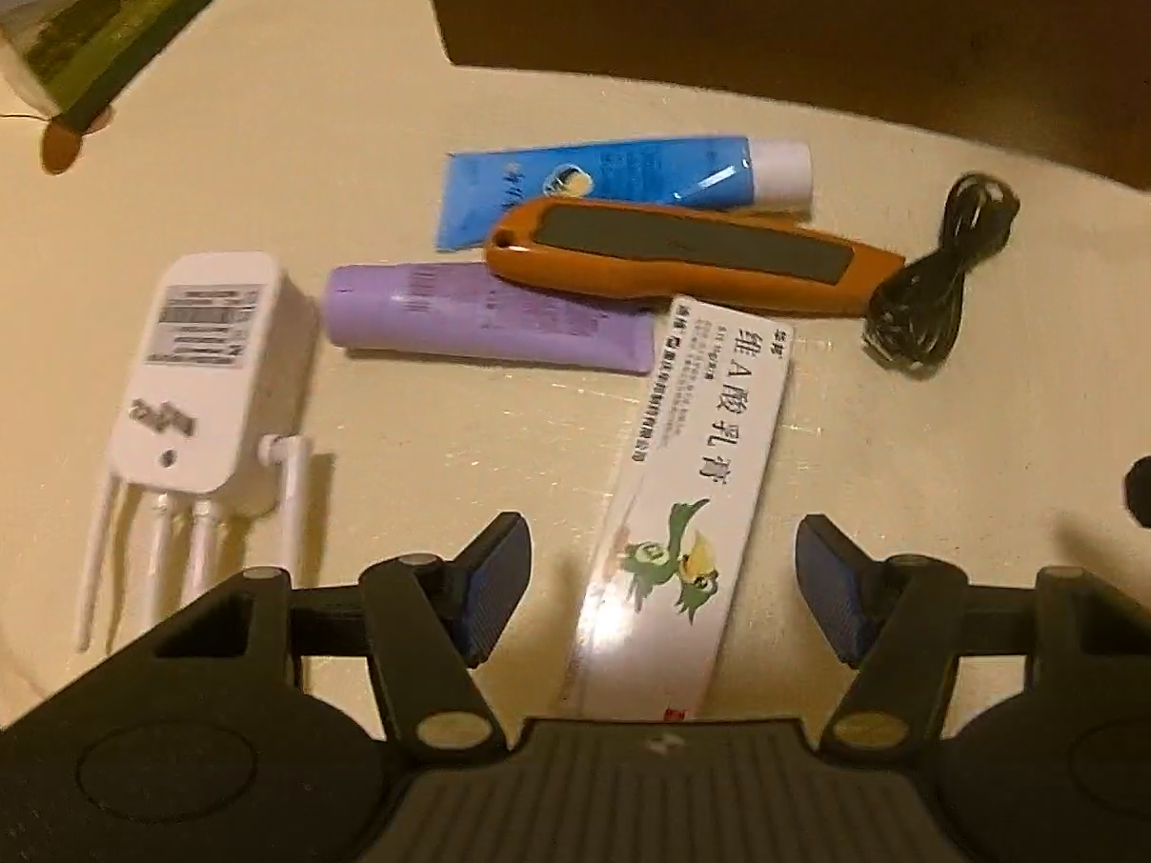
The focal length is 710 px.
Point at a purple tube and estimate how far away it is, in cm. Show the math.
Pixel: (484, 322)
Opposite edges: (484, 362), (492, 275)
Size in pixels = sqrt((492 - 484)**2 + (362 - 275)**2) = 87 px
Physical size ~ 2.8 cm
Depth = focal length * physical size / size in pixels = 710 * 2.8 / 87 = 22.9 cm
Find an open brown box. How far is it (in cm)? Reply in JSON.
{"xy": [827, 27], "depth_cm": 24.5}
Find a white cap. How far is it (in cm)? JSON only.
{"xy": [784, 177], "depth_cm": 24.2}
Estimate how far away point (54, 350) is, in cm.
23.4
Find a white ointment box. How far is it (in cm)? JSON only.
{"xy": [685, 503], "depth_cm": 18.9}
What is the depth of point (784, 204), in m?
0.248
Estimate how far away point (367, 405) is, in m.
0.228
